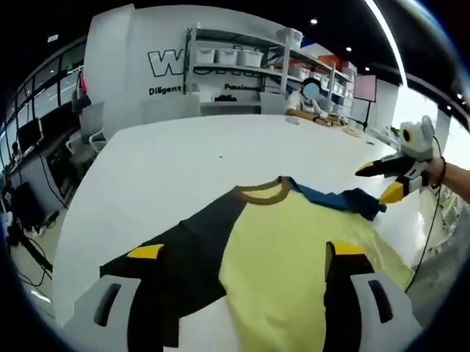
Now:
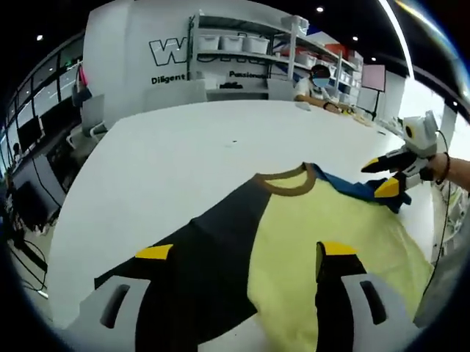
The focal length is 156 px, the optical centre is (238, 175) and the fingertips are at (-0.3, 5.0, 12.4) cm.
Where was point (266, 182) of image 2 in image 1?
[243, 193]
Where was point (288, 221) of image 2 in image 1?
[260, 226]
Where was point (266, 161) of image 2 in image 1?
[251, 173]
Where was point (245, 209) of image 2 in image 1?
[223, 215]
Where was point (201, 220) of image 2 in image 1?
[188, 222]
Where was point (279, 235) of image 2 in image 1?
[252, 238]
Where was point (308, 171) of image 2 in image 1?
[283, 183]
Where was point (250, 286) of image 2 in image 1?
[222, 274]
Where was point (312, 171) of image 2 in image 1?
[287, 184]
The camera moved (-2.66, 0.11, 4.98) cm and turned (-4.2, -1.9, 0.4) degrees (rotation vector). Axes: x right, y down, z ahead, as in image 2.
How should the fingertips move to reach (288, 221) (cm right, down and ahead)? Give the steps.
Match in image 1: (260, 226)
Lens distortion: too large to triangulate
Depth ≈ 21.0 cm
Right of the camera ≈ 7.3 cm
Down from the camera ≈ 6.7 cm
From the fingertips = (right, down, depth) - fingertips = (7.3, 6.7, 21.0) - (-0.3, 5.0, 12.4) = (7.6, 1.7, 8.6) cm
Between the fingers? no
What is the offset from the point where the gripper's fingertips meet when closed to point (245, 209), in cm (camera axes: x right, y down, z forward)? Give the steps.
Match in image 1: (223, 215)
Lens distortion: too large to triangulate
Depth ≈ 22.6 cm
Right of the camera = (x - centre x) · depth / focal length = (245 - 238) · 22.6 / 156 = 1.0 cm
Down from the camera = (y - centre y) · depth / focal length = (209 - 175) · 22.6 / 156 = 4.9 cm
From the fingertips = (right, down, depth) - fingertips = (1.0, 4.9, 22.6) - (-0.3, 5.0, 12.4) = (1.3, -0.1, 10.2) cm
Between the fingers? no
